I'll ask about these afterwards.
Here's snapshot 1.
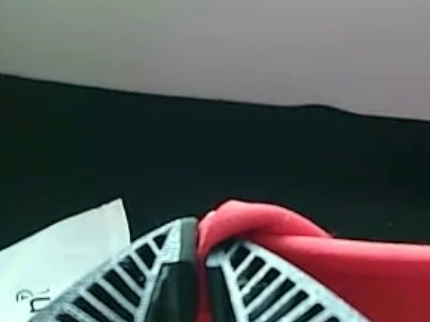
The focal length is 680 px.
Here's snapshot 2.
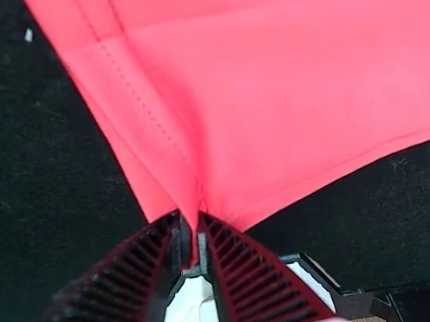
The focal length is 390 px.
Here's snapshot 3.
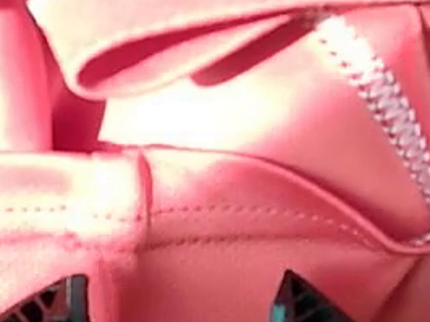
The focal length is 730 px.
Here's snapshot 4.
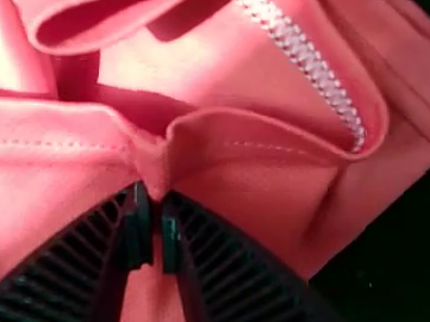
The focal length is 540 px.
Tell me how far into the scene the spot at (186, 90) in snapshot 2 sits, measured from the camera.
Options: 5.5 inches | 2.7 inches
5.5 inches
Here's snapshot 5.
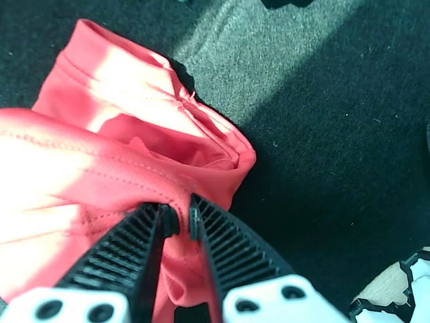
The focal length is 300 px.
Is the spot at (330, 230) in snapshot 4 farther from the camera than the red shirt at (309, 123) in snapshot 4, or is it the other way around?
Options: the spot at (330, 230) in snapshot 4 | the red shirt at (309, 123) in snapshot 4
the spot at (330, 230) in snapshot 4
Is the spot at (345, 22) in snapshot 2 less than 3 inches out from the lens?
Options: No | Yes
No
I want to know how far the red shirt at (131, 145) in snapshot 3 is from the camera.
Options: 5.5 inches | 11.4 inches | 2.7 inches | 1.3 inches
5.5 inches
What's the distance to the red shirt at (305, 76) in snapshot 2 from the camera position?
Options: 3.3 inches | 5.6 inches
5.6 inches
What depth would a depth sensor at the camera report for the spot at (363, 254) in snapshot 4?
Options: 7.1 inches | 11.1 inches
7.1 inches
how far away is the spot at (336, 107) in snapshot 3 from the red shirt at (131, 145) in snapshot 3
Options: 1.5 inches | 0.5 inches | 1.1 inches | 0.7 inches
1.5 inches
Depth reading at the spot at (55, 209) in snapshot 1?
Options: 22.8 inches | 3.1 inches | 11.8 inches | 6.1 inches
22.8 inches
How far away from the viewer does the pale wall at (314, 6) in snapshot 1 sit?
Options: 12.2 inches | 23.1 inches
23.1 inches
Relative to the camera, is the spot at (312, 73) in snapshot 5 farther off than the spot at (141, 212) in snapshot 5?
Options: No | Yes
Yes
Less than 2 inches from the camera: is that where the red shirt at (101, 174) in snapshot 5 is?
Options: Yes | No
No
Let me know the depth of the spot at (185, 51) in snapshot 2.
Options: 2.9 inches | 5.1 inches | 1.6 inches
5.1 inches
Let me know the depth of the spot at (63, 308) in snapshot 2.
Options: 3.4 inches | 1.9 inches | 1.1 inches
3.4 inches
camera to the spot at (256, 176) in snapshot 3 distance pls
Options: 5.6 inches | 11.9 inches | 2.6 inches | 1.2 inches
5.6 inches
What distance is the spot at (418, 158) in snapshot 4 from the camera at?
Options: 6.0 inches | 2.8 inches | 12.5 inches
6.0 inches
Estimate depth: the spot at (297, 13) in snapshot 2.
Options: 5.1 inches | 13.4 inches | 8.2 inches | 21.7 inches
5.1 inches
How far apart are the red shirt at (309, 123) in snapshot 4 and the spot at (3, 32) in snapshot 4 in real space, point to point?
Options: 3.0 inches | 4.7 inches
3.0 inches
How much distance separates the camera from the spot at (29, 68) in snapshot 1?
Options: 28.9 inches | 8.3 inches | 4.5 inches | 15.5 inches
28.9 inches
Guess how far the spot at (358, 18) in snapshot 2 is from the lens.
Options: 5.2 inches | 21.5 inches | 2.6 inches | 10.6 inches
5.2 inches
